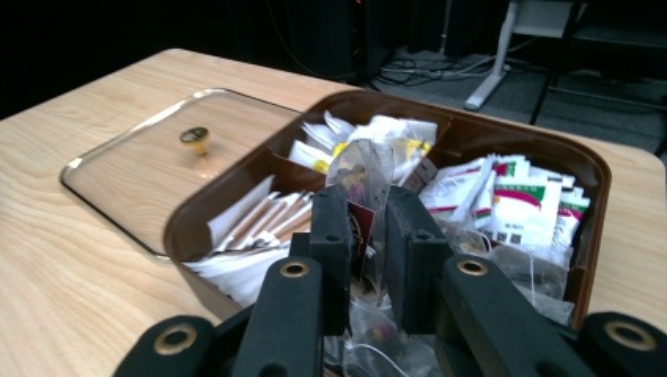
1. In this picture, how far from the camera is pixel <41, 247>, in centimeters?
31.8cm.
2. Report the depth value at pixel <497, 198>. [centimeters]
26.2cm.
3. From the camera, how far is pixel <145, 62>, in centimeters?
65.1cm.
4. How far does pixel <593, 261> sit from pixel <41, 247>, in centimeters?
44.1cm.
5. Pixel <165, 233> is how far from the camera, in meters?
0.236m.
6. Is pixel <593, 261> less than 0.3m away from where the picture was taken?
Yes.
